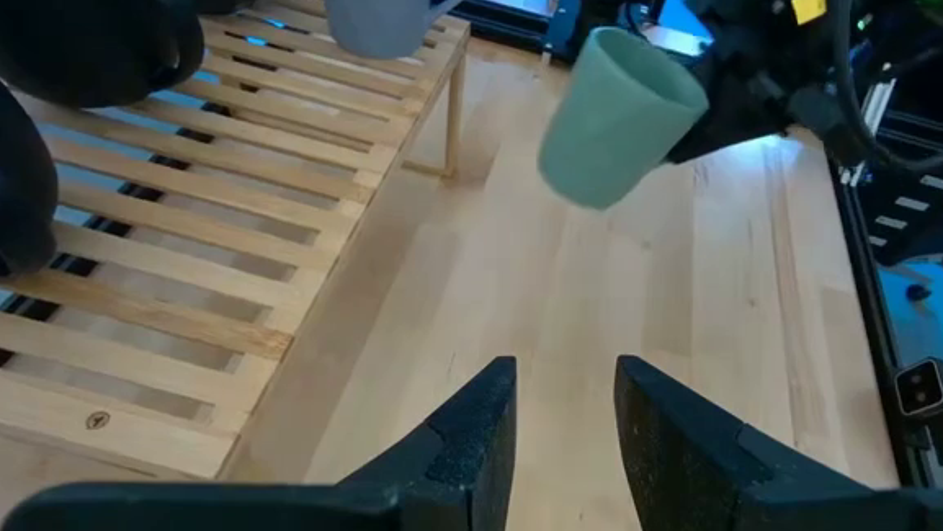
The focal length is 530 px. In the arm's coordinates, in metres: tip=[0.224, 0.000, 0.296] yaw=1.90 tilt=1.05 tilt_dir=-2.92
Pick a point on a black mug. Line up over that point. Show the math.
Black mug: at (22, 170)
Spot straight below the gripper: below the picture
Error right in the picture ≈ -0.202 m
Error up in the picture ≈ 0.119 m
Picture right, in the arm's axes = (cos(yaw), sin(yaw)) = (cos(1.90), sin(1.90)) = (-0.323, 0.946)
Picture up, in the arm's axes = (-sin(yaw), cos(yaw)) = (-0.946, -0.323)
Move = error right × picture right + error up × picture up = -0.202 × (-0.323, 0.946) + 0.119 × (-0.946, -0.323) = (-0.047, -0.230) m
New position = tip + move = (0.224, 0.000) + (-0.047, -0.230) = (0.177, -0.230) m
Distance to move = √((-0.047)² + (-0.230)²) = 0.235 m
Lined up already (within 0.02 m)? 0.235 ≥ 0.02, so no
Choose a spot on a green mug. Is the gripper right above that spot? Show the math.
Green mug: at (634, 103)
Spot straight below the gripper: below the picture
Error right in the picture ≈ 0.083 m
Error up in the picture ≈ 0.249 m
Picture right, in the arm's axes = (cos(yaw), sin(yaw)) = (cos(1.90), sin(1.90)) = (-0.323, 0.946)
Picture up, in the arm's axes = (-sin(yaw), cos(yaw)) = (-0.946, -0.323)
Move = error right × picture right + error up × picture up = 0.083 × (-0.323, 0.946) + 0.249 × (-0.946, -0.323) = (-0.262, -0.002) m
New position = tip + move = (0.224, 0.000) + (-0.262, -0.002) = (-0.038, -0.002) m
Distance to move = √((-0.262)² + (-0.002)²) = 0.262 m
Lined up (within 0.02 m)? 0.262 ≥ 0.02, so no
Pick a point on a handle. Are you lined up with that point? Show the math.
Handle: at (438, 10)
Spot straight below the gripper: below the picture
Error right in the picture ≈ -0.052 m
Error up in the picture ≈ 0.364 m
Picture right, in the arm's axes = (cos(yaw), sin(yaw)) = (cos(1.90), sin(1.90)) = (-0.323, 0.946)
Picture up, in the arm's axes = (-sin(yaw), cos(yaw)) = (-0.946, -0.323)
Move = error right × picture right + error up × picture up = -0.052 × (-0.323, 0.946) + 0.364 × (-0.946, -0.323) = (-0.328, -0.167) m
New position = tip + move = (0.224, 0.000) + (-0.328, -0.167) = (-0.104, -0.167) m
Distance to move = √((-0.328)² + (-0.167)²) = 0.368 m
Lined up (within 0.02 m)? 0.368 ≥ 0.02, so no
